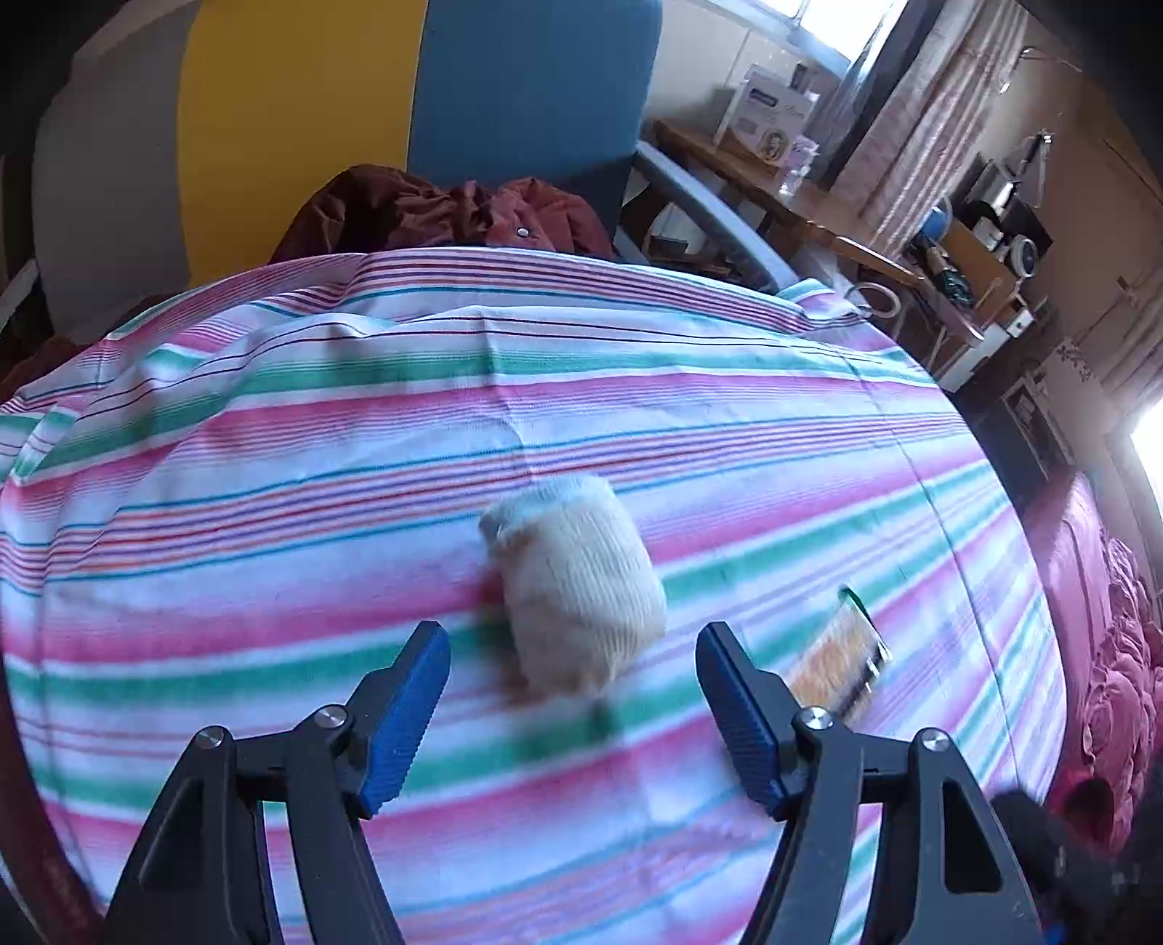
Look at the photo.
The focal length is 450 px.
the sock width across: 5.3 cm
the sock size along longest axis: 7.5 cm
the sock depth (from camera): 14.2 cm
